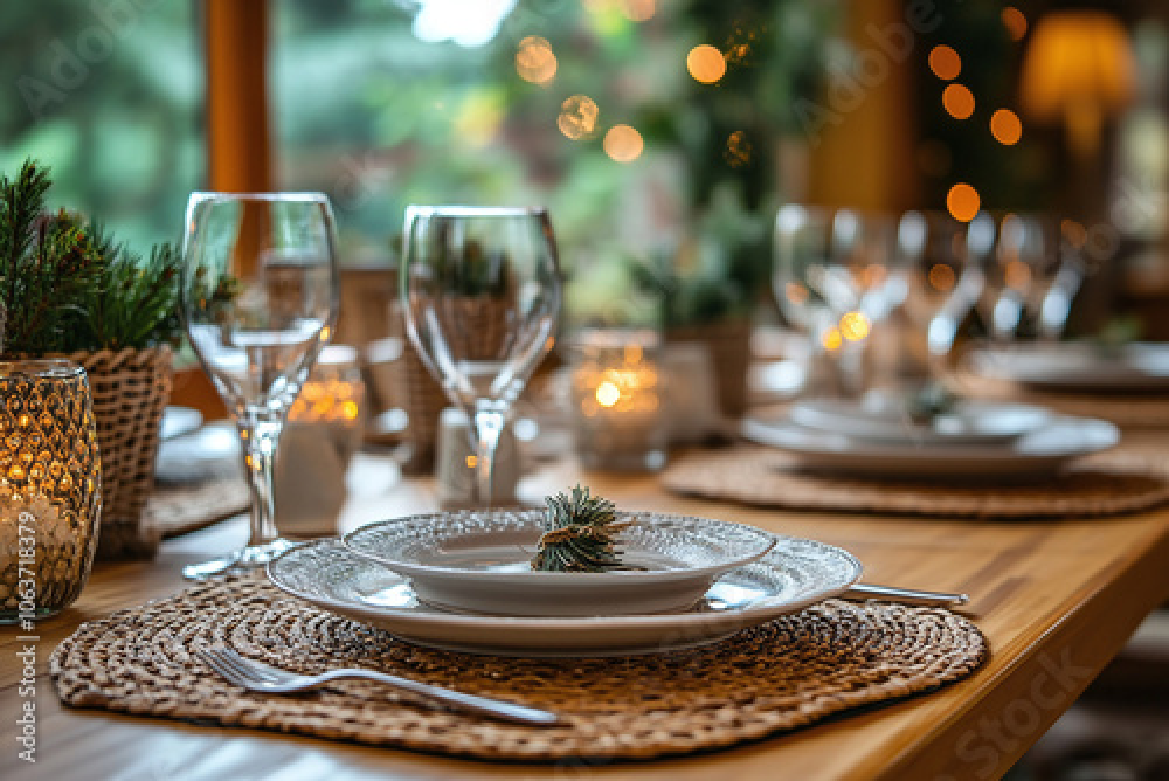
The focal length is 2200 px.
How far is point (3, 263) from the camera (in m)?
1.121
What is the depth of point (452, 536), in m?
1.086
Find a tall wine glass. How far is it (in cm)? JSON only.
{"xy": [258, 323], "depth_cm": 115.4}
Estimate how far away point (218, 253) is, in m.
1.134
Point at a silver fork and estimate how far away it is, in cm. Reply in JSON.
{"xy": [298, 681], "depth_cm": 93.7}
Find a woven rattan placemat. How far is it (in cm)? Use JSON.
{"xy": [571, 688], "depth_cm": 94.1}
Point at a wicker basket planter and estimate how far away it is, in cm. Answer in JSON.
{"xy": [127, 443], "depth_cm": 124.6}
